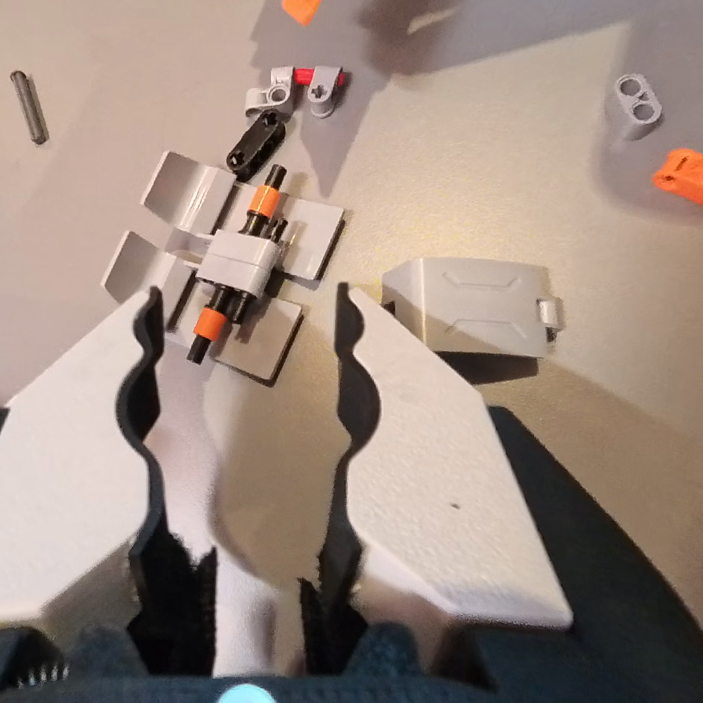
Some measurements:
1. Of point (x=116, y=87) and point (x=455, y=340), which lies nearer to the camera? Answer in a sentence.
That's point (x=455, y=340).
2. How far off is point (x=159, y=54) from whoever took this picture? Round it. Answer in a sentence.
I'd say 19 centimetres.
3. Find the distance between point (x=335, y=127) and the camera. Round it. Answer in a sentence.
It's 17 centimetres away.
